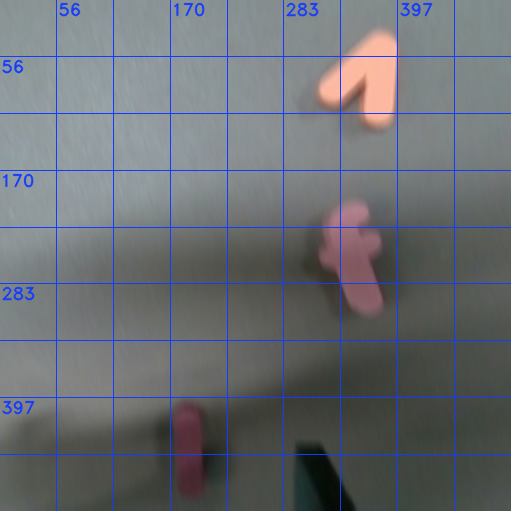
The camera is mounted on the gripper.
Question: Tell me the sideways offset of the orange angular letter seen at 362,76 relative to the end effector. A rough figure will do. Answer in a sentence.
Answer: The off-center distance of the orange angular letter seen at 362,76 from the gripper centerline is 62 mm to the right.

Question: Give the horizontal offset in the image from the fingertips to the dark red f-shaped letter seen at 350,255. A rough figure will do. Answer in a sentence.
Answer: Centering the tool tip on the dark red f-shaped letter seen at 350,255 calls for a sideways translation of 60 mm to the right.

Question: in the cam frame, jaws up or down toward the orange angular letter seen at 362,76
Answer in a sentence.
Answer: The gripper, to aim squarely at the orange angular letter seen at 362,76, must move in the image up.

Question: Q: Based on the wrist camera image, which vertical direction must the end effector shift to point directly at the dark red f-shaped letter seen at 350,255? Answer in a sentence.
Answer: In this camera frame, the fingers aim at the dark red f-shaped letter seen at 350,255 once they move up.

